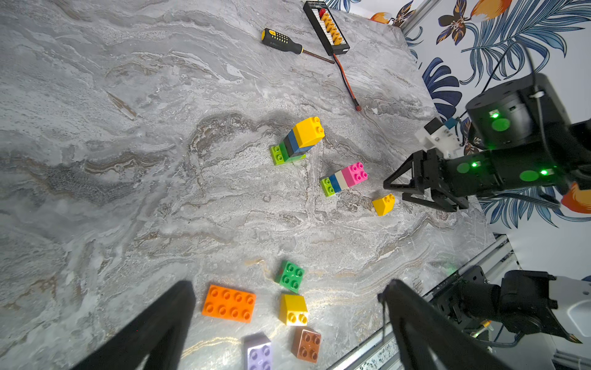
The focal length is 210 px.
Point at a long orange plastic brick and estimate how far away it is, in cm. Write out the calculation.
Pixel: (228, 303)
Edges: (206, 299), (253, 310)
Size in the image = √((253 - 206)² + (310 - 299)²) = 48 px
Physical size ≈ 6.2 cm
Depth = focal length × physical size / size in the image = 210 × 6.2 / 48 = 27.1 cm
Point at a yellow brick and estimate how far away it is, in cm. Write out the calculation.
Pixel: (308, 130)
Edges: (296, 137), (322, 127)
Size in the image = √((322 - 296)² + (137 - 127)²) = 28 px
Physical size ≈ 4.1 cm
Depth = focal length × physical size / size in the image = 210 × 4.1 / 28 = 30.7 cm
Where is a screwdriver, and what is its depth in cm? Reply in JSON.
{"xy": [274, 39], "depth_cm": 42.7}
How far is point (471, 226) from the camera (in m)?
0.556
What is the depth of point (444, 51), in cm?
69.5
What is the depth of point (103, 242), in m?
0.241
